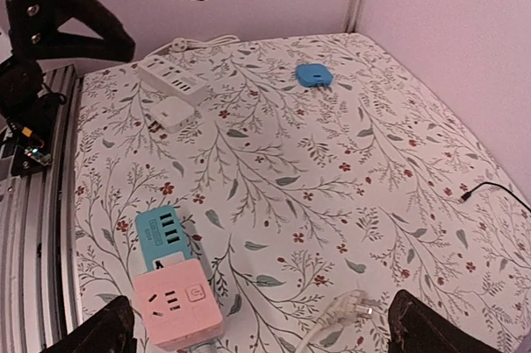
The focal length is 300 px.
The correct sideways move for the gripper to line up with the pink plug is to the left.
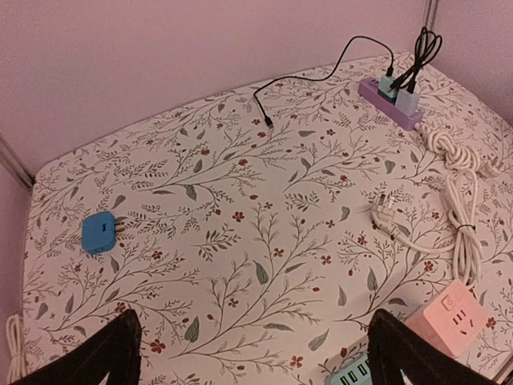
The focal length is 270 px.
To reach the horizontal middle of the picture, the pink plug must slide left.
